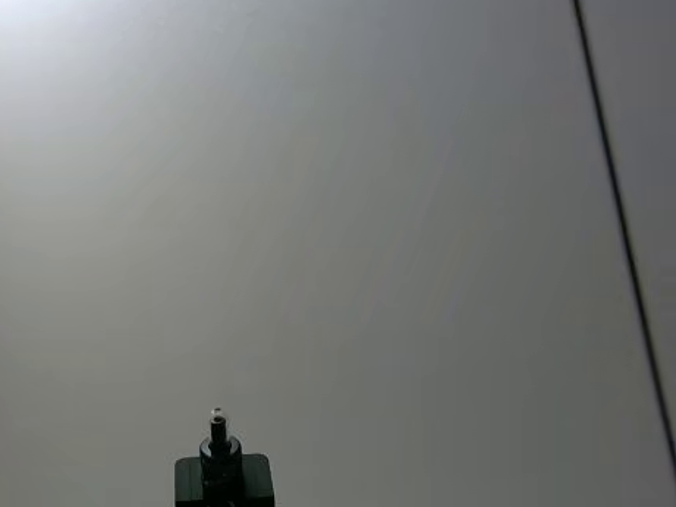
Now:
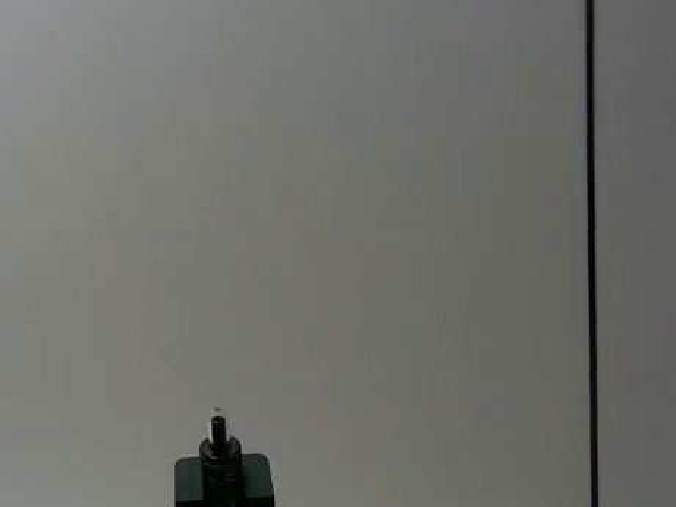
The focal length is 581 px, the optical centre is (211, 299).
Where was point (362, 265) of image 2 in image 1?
[478, 428]
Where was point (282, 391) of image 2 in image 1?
out of view
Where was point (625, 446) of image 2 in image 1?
out of view
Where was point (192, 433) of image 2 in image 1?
out of view
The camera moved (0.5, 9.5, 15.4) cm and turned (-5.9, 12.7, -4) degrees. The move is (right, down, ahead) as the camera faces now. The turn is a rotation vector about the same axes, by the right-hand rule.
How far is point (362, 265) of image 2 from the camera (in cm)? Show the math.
Match in image 1: (478, 428)
Lens distortion: small
Corrected for the turn = (478, 428) rotated by (5.9, -12.7, 4) degrees = (325, 372)
Parallax in y = 372 - 265 = 107 px
Pixels from centre = 372 - 299 = 73 px
Depth = (focal length * move down - pixels from centre * move ahead) / parallax = (581 * 9.5 - 73 * 15.4) / 107 = (5519.5 - 1124.2) / 107 = 4395.3 / 107 = 41.1 cm
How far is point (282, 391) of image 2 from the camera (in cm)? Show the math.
Match in image 1: out of view, so can't triangulate
Estimated depth ~ 44.1 cm
